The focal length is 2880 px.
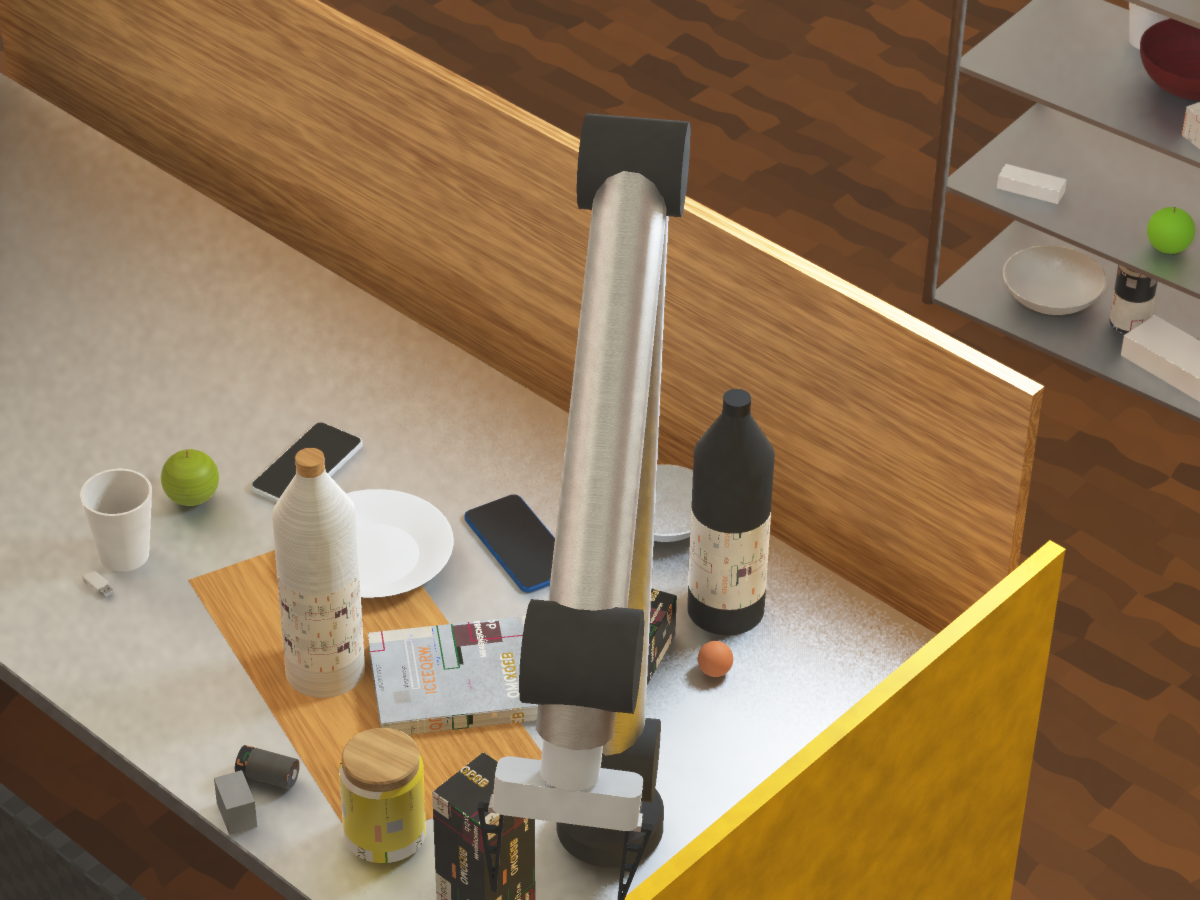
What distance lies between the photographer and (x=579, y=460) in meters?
2.419

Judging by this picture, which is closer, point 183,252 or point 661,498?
point 661,498

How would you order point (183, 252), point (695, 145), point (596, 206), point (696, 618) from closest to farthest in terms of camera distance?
point (596, 206) → point (696, 618) → point (183, 252) → point (695, 145)

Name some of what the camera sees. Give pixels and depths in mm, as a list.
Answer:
- cup (119,517): 3244 mm
- block (235,802): 2992 mm

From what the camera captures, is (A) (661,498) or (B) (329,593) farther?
(A) (661,498)

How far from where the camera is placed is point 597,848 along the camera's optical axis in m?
2.960

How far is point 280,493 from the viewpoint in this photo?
340.6cm

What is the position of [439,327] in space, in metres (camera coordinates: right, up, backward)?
(-0.208, 0.159, -3.734)

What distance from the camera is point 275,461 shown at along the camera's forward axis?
135.84 inches

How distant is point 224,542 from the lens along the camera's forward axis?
3353mm

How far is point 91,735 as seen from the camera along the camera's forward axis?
312.1cm

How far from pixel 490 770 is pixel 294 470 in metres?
0.728

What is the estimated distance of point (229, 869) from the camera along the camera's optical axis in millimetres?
3927

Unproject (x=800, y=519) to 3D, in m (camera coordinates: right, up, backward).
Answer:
(0.237, -0.082, -3.404)

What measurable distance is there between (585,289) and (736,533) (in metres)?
0.691

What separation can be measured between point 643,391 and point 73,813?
5.930 ft

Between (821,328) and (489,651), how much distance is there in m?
0.515

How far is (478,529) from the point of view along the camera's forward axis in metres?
3.362
